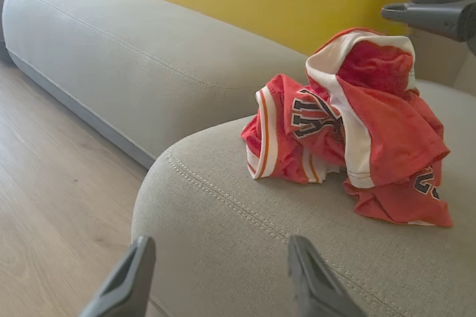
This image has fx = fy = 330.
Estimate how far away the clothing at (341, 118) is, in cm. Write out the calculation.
Actual span ≈ 19.0 cm
Edges: (257, 103), (442, 137)
Apparent span = √((442 − 257)² + (137 − 103)²) = 188 px
Distance = focal length × actual span ÷ apparent span = 330 × 19.0 ÷ 188 = 33.4 cm
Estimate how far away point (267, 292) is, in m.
0.36
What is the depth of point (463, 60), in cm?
110.6
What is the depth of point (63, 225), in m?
0.74
